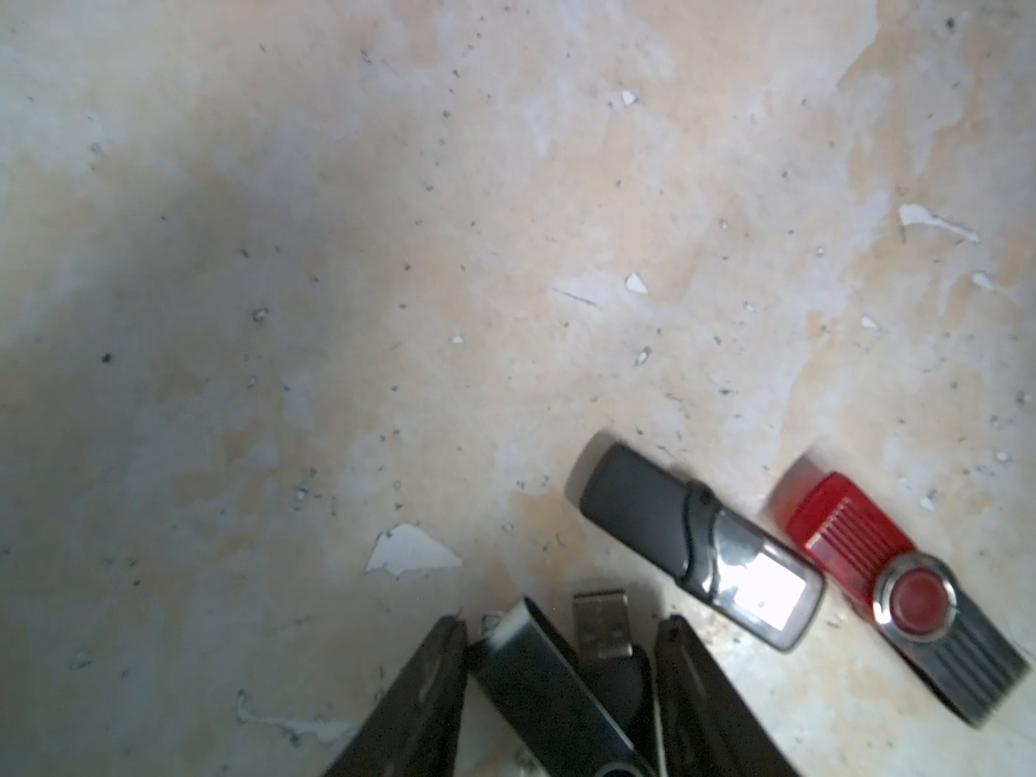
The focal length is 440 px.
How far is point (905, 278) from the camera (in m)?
0.10
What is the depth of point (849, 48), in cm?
10.6
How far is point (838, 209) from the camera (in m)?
0.10
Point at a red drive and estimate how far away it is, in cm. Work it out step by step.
Pixel: (901, 586)
Edge pixels: (875, 626), (942, 562)
Size in the image = √((942 - 875)² + (626 - 562)²) = 93 px
Physical size ≈ 1.8 cm
Distance from the camera = focal length × physical size / size in the image = 440 × 1.8 / 93 = 8.5 cm
